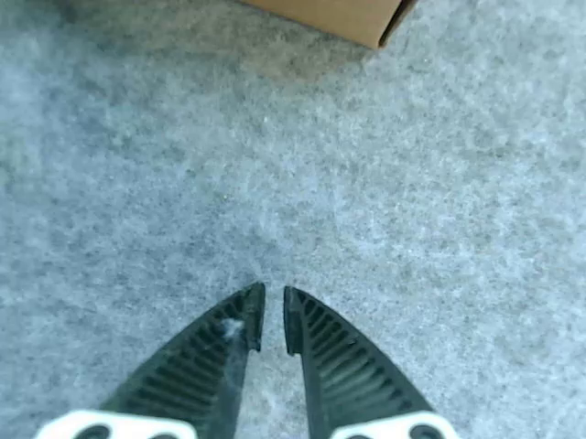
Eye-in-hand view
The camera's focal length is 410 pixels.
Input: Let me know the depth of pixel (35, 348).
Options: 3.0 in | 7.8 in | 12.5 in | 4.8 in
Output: 4.8 in
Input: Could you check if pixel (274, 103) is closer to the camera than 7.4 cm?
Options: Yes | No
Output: No
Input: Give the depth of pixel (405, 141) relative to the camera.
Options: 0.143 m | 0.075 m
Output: 0.143 m
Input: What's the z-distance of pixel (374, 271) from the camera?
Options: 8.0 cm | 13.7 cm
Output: 13.7 cm
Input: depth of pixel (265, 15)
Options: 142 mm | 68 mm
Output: 142 mm
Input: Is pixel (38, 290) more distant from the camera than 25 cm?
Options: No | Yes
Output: No
